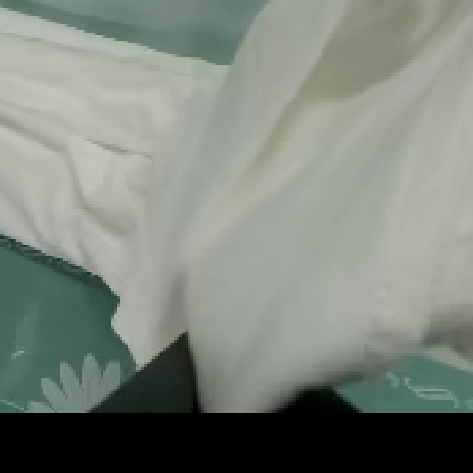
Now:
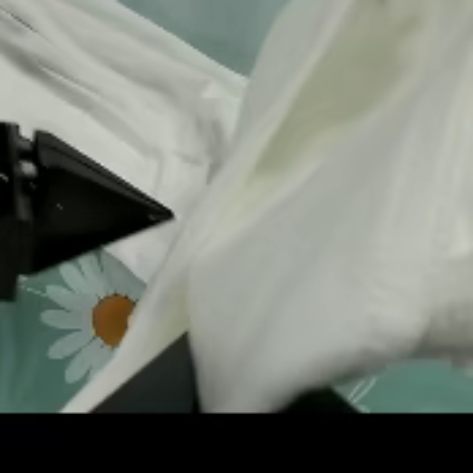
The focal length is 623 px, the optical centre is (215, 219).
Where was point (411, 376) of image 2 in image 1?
out of view
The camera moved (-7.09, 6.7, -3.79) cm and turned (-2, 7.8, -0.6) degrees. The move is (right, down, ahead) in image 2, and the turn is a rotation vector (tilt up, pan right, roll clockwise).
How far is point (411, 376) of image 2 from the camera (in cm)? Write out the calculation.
Same point in image 1: out of view, so can't triangulate
Depth ≈ 41.8 cm
